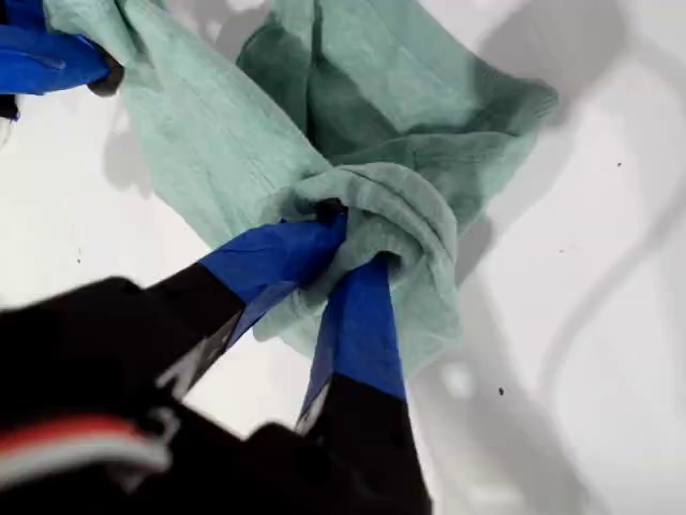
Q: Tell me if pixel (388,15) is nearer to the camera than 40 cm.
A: Yep
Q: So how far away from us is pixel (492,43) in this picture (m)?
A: 0.235 m, roughly.
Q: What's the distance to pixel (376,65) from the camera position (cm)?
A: The depth is 23.8 cm.
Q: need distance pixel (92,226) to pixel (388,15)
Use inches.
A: roughly 10.3 in
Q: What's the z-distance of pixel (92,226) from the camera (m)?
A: Around 0.382 m.
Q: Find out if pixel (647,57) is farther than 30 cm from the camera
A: Nope
